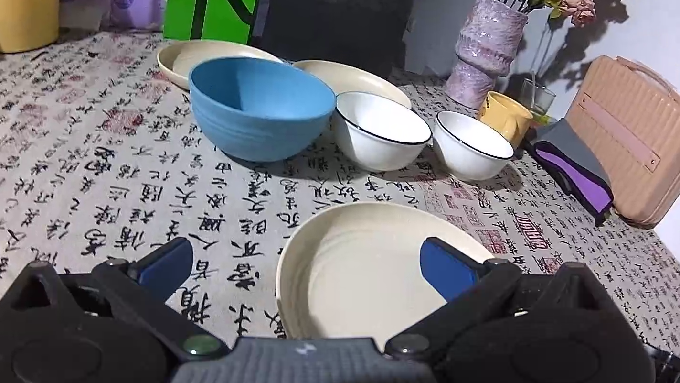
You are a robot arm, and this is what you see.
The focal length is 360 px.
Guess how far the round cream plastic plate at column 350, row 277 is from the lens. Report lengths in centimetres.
The depth is 26.0 cm.
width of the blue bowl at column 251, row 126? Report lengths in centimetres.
Best guess: 12.6 cm.
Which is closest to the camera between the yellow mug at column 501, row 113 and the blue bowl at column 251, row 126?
The nearer one is the blue bowl.
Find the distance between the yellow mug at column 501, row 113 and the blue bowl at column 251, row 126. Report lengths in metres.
Just about 0.445 m.
